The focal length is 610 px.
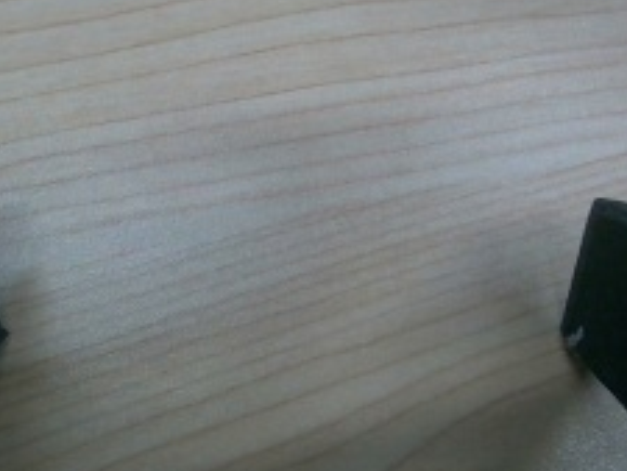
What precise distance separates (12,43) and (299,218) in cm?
6.8

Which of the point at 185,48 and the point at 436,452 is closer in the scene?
the point at 436,452

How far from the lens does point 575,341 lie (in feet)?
0.339

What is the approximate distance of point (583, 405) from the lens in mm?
102

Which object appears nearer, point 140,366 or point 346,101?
point 140,366

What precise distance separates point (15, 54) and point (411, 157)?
0.080 meters

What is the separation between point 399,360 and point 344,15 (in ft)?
0.232

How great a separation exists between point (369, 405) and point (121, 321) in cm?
4.1

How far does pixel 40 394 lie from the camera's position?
3.54 inches

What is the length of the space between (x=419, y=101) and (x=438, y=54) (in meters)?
0.013

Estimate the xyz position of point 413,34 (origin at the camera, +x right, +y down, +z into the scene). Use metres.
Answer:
(0.020, -0.041, 0.126)

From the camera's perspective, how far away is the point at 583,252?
0.090 metres

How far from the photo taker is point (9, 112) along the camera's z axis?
0.107 m

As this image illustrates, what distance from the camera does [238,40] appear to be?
4.72 inches

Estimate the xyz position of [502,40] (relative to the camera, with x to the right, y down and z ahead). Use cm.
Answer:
(3.8, -4.0, 12.8)

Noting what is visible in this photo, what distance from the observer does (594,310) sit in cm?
8.9

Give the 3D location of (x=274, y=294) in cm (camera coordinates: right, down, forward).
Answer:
(-0.7, 1.0, 10.2)

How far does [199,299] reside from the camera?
9.9 centimetres

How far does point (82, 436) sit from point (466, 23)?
10.7cm

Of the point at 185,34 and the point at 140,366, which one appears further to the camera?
the point at 185,34

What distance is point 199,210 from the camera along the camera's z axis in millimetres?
105
